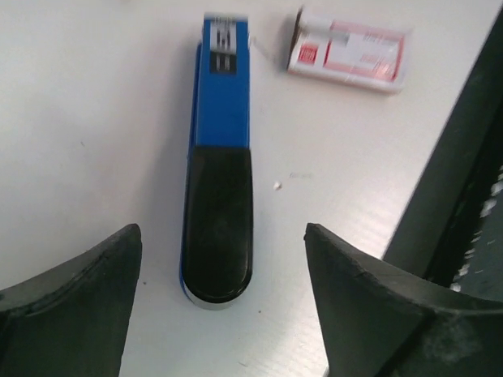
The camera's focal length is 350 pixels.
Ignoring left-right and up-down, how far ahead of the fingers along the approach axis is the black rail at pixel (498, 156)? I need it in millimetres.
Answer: Around 67 millimetres
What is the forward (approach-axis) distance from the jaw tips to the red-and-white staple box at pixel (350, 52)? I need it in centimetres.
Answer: Around 11 centimetres
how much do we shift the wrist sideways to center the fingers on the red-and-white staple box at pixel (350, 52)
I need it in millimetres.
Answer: Right: 74 millimetres
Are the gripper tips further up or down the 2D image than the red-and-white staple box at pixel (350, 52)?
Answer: Down
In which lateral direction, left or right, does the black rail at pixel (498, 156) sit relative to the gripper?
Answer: Right
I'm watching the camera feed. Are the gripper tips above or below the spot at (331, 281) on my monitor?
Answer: Above
